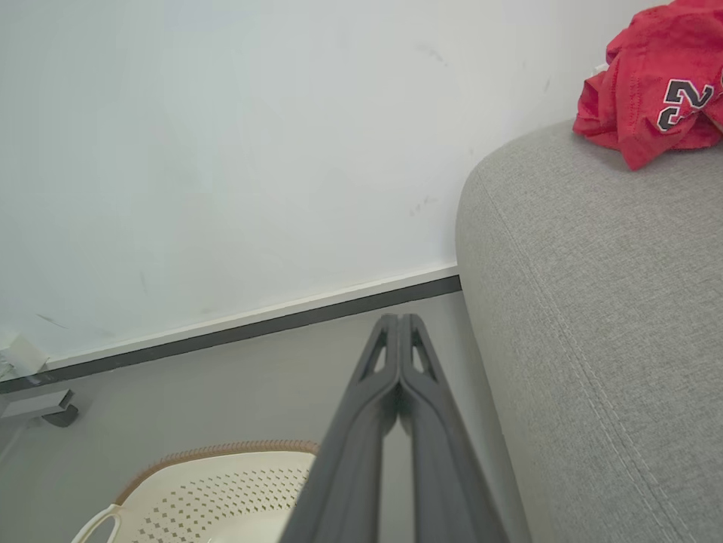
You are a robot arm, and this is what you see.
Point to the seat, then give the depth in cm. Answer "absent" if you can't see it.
(677, 317), 17.3 cm
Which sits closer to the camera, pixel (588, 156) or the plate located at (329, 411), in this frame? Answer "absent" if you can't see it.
absent
